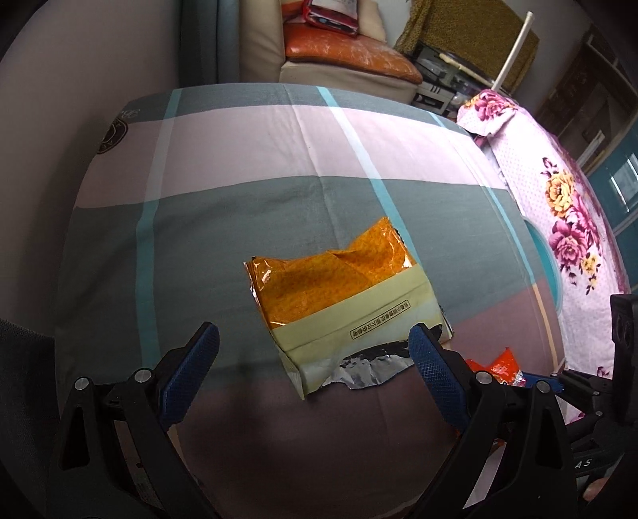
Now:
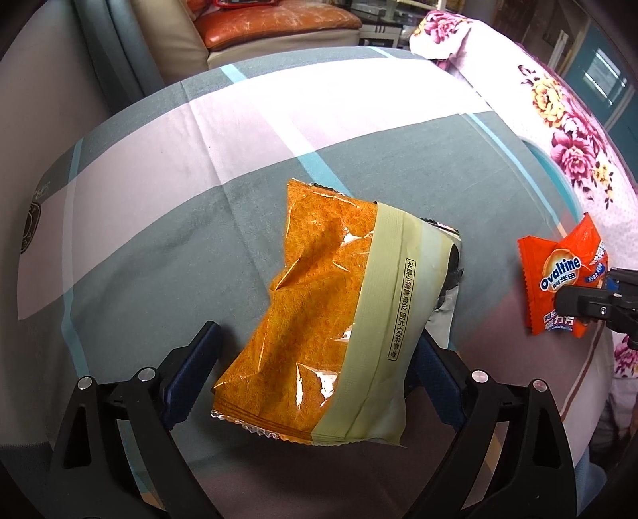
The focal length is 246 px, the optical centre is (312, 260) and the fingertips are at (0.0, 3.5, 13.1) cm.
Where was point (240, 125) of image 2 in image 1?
[332, 141]
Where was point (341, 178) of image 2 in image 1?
[394, 202]
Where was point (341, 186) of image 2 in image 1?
[393, 207]
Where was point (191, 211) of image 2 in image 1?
[294, 185]
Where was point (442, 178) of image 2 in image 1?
[454, 224]
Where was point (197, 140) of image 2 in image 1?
[299, 138]
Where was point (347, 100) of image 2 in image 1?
[406, 151]
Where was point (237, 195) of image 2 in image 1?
[328, 187]
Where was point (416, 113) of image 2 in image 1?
[450, 175]
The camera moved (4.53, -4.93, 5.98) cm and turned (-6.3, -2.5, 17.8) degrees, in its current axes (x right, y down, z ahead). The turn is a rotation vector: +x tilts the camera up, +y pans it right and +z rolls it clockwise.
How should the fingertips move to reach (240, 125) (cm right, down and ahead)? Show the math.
Match in image 1: (332, 141)
Lens distortion: too large to triangulate
Estimated depth ~ 17.0 cm
Right of the camera ~ -5.8 cm
Down from the camera ~ -10.8 cm
From the fingertips = (right, down, depth) - fingertips = (-5.8, -10.8, 17.0) - (0.0, 3.5, 13.1) = (-5.8, -14.3, 3.9) cm
Would closing now pinch that exact spot? no
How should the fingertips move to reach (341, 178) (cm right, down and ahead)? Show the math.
Match in image 1: (394, 202)
Lens distortion: too large to triangulate
Estimated depth ~ 15.2 cm
Right of the camera ~ 1.9 cm
Down from the camera ~ -5.2 cm
From the fingertips = (right, down, depth) - fingertips = (1.9, -5.2, 15.2) - (0.0, 3.5, 13.1) = (1.9, -8.7, 2.1) cm
Would closing now pinch that exact spot? no
